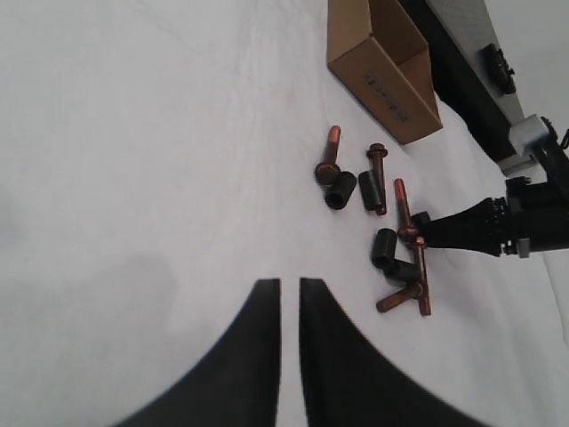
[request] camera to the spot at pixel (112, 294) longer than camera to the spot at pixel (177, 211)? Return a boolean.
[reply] false
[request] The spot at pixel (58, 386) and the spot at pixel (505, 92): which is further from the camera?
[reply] the spot at pixel (505, 92)
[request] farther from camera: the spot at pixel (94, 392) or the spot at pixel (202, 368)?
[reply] the spot at pixel (94, 392)
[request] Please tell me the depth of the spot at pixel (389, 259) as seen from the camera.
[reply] approx. 35.0 centimetres
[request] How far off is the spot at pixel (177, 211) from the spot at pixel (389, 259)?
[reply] approx. 19.3 centimetres
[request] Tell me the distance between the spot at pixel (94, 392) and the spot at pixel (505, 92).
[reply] approx. 88.4 centimetres
